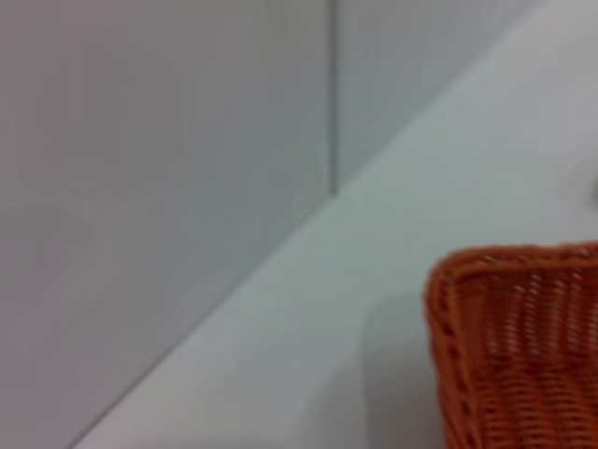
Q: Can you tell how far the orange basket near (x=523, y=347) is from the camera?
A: 353 millimetres
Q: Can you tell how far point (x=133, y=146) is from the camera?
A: 271 millimetres
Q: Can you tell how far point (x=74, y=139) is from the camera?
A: 242 millimetres
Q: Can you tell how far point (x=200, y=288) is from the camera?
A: 380 millimetres
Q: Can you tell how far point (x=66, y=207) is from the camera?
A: 257 millimetres
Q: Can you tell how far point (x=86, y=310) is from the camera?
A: 302 millimetres
